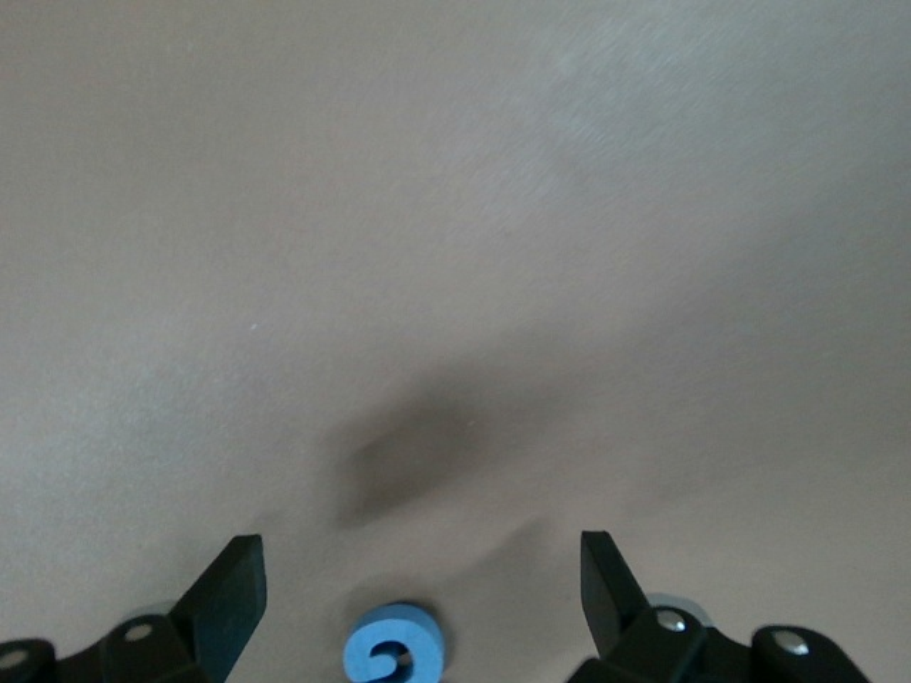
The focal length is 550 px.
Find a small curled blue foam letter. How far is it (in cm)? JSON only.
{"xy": [396, 629], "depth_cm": 17.4}
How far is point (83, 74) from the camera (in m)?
0.160
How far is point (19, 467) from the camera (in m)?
0.175
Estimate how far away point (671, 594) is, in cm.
18.0
